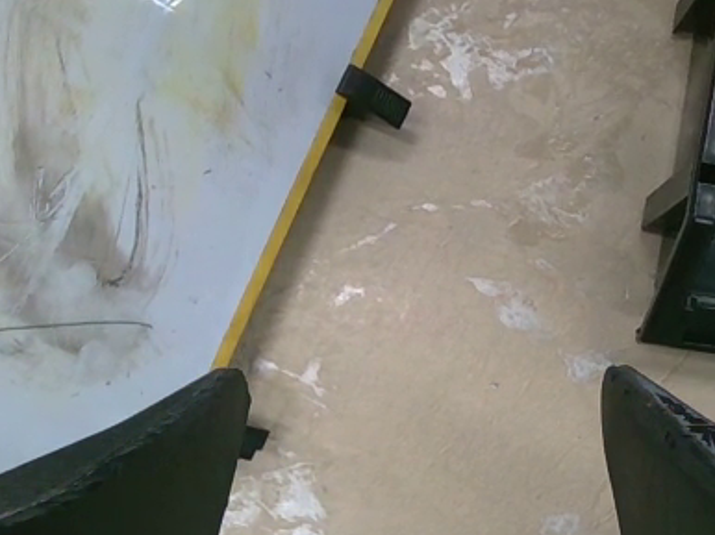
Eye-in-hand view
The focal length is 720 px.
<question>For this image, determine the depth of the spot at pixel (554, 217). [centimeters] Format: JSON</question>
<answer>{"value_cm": 30.6}</answer>
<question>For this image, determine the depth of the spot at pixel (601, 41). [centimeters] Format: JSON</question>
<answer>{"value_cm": 31.2}</answer>
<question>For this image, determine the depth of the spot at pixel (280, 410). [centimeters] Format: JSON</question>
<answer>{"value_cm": 31.6}</answer>
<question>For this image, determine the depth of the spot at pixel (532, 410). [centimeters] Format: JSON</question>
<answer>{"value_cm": 29.9}</answer>
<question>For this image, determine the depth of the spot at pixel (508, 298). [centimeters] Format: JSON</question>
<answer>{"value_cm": 30.6}</answer>
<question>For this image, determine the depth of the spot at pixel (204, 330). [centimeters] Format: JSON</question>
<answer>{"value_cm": 29.0}</answer>
